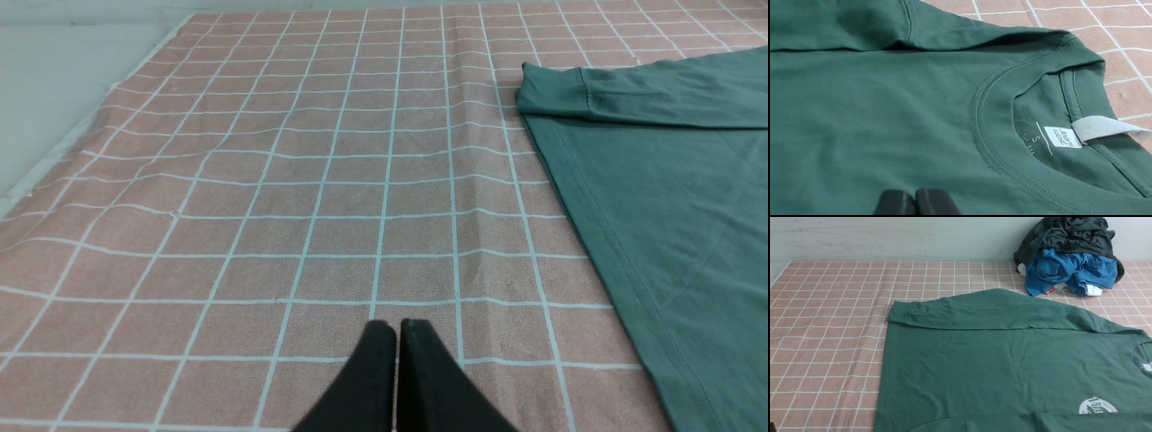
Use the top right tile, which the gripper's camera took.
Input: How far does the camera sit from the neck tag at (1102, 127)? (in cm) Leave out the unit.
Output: 37.4
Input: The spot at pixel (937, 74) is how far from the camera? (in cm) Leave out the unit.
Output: 42.2
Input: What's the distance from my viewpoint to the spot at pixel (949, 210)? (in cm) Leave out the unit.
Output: 10.4
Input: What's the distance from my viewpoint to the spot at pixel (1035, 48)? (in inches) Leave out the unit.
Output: 17.4
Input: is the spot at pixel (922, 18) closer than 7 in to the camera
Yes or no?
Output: No
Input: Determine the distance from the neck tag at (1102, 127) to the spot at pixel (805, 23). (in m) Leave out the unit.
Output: 0.242
